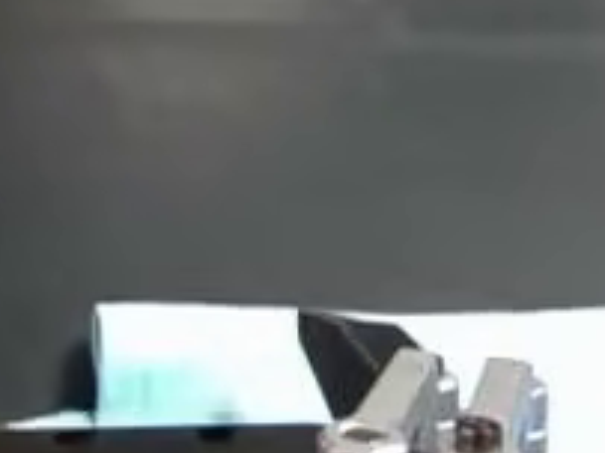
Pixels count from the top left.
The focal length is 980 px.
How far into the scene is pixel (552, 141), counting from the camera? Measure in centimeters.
41.2 centimetres

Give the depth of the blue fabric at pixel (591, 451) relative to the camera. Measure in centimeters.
28.9 centimetres

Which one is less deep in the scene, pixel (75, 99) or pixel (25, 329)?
pixel (25, 329)

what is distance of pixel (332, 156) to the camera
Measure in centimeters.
38.3 centimetres

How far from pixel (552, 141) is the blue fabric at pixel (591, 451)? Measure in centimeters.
15.6 centimetres

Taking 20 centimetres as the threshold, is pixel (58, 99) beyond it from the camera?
yes

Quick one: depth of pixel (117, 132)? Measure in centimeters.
37.2 centimetres

